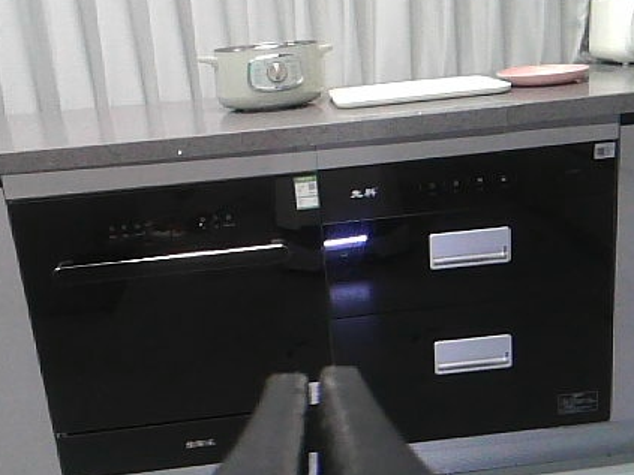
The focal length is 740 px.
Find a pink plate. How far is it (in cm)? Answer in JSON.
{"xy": [544, 74], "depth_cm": 162.8}
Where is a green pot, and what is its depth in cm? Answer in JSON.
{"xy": [270, 74], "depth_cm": 156.0}
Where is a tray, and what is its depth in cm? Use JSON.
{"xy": [421, 90], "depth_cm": 167.7}
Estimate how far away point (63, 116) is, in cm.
184.3
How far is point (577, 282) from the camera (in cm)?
153.0
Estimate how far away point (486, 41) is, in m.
1.99
